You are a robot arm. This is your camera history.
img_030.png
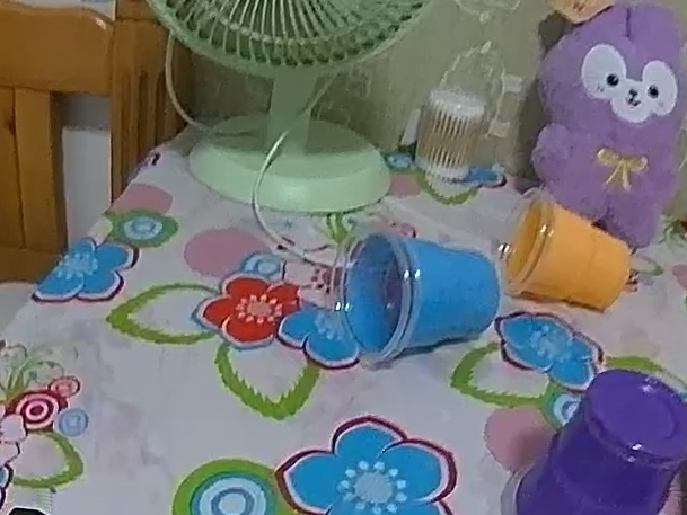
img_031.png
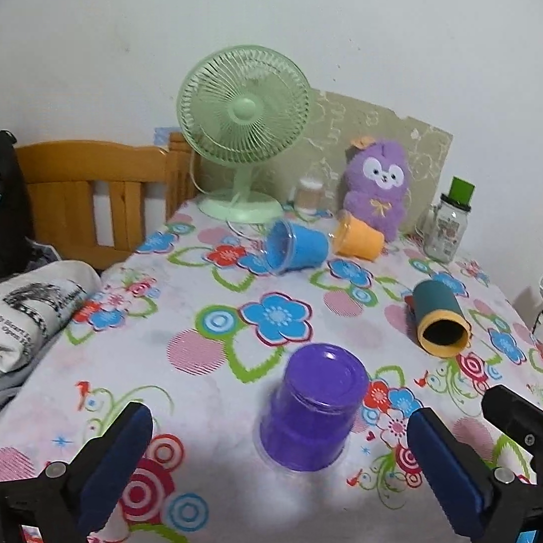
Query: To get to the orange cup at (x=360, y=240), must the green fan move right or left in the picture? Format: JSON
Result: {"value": "right"}
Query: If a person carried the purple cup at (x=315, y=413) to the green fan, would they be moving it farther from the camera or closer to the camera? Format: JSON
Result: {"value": "farther"}
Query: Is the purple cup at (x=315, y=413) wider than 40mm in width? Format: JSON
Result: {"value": true}
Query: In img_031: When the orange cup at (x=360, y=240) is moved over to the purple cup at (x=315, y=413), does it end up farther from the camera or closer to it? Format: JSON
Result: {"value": "closer"}
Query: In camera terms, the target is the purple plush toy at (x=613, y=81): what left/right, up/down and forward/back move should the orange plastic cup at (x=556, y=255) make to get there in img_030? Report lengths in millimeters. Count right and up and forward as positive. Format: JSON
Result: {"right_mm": 88, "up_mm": 160, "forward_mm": 94}
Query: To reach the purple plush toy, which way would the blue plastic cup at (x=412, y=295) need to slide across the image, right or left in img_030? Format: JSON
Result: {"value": "right"}
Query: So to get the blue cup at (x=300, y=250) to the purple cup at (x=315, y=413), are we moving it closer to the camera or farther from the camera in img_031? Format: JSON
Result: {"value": "closer"}
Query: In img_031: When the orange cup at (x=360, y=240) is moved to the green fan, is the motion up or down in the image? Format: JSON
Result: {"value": "up"}
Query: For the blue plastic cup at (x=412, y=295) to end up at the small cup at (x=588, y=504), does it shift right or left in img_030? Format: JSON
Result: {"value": "right"}
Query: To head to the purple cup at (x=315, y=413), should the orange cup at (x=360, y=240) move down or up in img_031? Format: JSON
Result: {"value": "down"}
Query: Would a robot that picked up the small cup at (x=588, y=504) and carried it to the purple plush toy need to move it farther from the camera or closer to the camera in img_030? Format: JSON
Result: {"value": "farther"}
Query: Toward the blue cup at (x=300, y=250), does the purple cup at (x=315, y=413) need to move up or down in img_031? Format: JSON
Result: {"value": "up"}
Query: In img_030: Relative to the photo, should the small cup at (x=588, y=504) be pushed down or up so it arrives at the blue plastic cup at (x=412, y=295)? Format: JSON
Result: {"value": "up"}
